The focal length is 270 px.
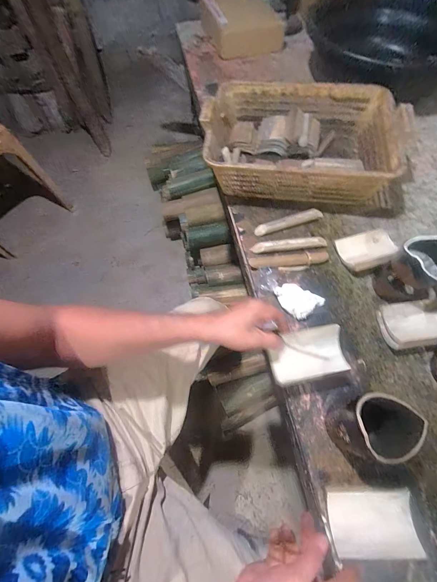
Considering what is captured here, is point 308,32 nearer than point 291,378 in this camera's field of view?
No

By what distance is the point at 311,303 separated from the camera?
51.2cm

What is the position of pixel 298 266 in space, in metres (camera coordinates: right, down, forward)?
(0.160, -0.048, 0.543)

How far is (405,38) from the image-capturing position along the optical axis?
789 millimetres

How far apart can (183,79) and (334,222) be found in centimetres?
85.9

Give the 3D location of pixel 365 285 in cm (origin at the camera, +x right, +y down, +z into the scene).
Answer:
(28.6, -1.0, 52.6)

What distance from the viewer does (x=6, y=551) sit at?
0.200 meters

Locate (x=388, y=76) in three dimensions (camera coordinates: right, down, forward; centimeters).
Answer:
(43.0, -53.9, 69.9)

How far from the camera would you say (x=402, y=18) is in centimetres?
75.8

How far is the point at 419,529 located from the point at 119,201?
1.485m

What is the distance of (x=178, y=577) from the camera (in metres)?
0.375

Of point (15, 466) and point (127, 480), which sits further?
point (127, 480)

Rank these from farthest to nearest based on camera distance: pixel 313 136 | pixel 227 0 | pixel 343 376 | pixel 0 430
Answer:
pixel 227 0
pixel 313 136
pixel 343 376
pixel 0 430

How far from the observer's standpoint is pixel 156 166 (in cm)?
126.0

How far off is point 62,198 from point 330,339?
143.0 cm

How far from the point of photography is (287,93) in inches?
25.93

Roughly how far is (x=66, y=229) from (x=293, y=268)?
1276 mm

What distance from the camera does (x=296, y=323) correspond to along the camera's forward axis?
0.488m

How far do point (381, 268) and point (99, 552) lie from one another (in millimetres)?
600

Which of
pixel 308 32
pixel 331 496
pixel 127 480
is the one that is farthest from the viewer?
pixel 308 32

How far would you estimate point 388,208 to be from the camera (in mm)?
620

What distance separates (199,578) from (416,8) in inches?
52.82

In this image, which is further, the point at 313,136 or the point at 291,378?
the point at 313,136
